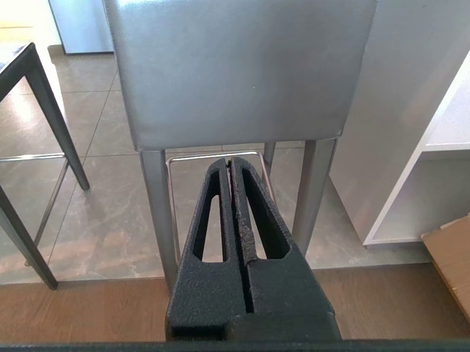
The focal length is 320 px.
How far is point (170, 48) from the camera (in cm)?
43.9
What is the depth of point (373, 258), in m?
0.993
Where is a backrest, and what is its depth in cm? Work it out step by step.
Pixel: (239, 67)
Edges: (120, 75), (358, 75)
Apparent size = 358 - 120 = 238 px
Physical size ≈ 36.5 cm
Depth = focal length * physical size / apparent size = 320 * 36.5 / 238 = 49.1 cm
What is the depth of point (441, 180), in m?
1.053
